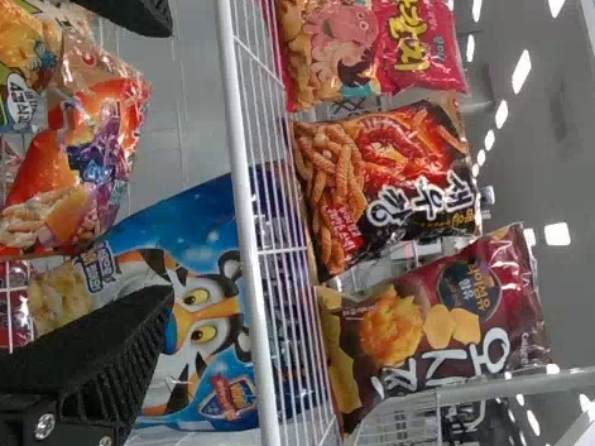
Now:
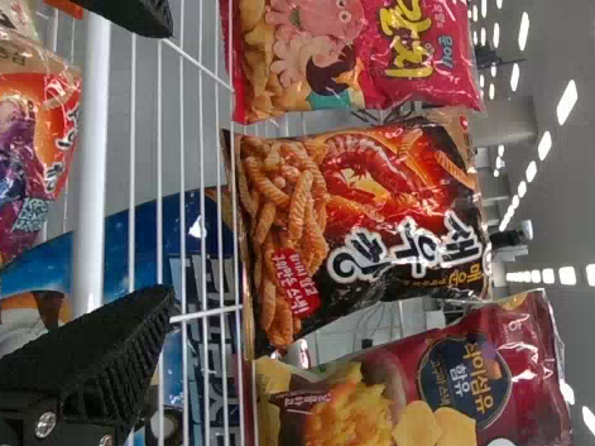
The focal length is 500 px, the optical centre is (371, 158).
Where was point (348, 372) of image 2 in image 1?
[385, 290]
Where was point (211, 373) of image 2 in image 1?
[277, 302]
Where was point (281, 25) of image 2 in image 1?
[316, 35]
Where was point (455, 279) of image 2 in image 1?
[456, 221]
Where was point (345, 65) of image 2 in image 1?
[366, 63]
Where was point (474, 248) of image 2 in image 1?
[468, 197]
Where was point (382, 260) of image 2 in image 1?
[406, 208]
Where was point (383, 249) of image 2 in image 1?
[406, 200]
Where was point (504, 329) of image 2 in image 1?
[494, 253]
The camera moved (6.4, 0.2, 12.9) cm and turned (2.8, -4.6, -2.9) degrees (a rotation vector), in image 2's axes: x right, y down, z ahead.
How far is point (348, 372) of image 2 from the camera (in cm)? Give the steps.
Match in image 1: (385, 290)
Lens distortion: small
Without the rotation = (385, 290) rotated by (-2.8, 4.6, 2.9) degrees = (418, 319)
Parallax in x = 418 - 348 = 70 px
Pixels from centre = 418 - 371 = 47 px
Depth = (focal length × move right - pixels from centre × move ahead) / parallax = (500 × 6.4 - 47 × 12.9) / 70 = (3200 - 606.3) / 70 = 2593.7 / 70 = 37.1 cm
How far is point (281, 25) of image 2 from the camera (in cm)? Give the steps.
Match in image 1: (316, 35)
Lens distortion: small
Without the rotation = (316, 35) rotated by (-2.8, 4.6, 2.9) degrees = (362, 60)
Parallax in x = 362 - 281 = 81 px
Pixels from centre = 362 - 371 = -9 px
Depth = (focal length × move right - pixels from centre × move ahead) / parallax = (500 × 6.4 - (-9) × 12.9) / 81 = (3200 - (-116.1)) / 81 = 3316.1 / 81 = 40.9 cm
